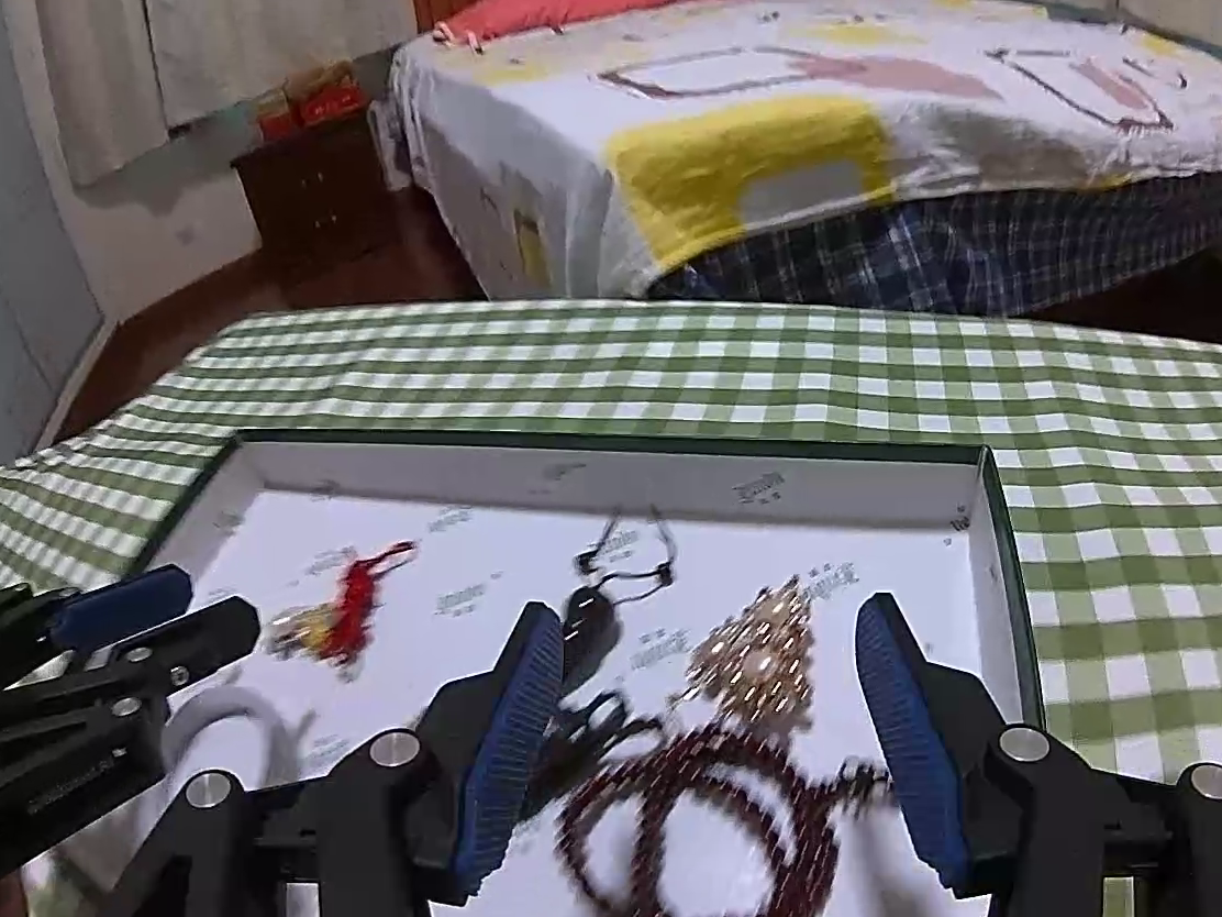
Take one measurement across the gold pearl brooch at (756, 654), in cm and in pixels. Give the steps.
Physical size: about 3.6 cm
Edges: (694, 651), (811, 658)
Apparent size = sqrt((811 - 694)^2 + (658 - 651)^2) = 117 px
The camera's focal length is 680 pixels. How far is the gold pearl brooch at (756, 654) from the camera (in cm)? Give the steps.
Depth = focal length * physical size / apparent size = 680 * 3.6 / 117 = 20.9 cm
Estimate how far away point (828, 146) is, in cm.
44.5
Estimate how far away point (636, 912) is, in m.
0.140
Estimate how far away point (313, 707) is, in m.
0.191
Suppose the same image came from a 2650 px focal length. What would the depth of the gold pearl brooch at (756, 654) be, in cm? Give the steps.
Depth = focal length * physical size / apparent size = 2650 * 3.6 / 117 = 81.5 cm
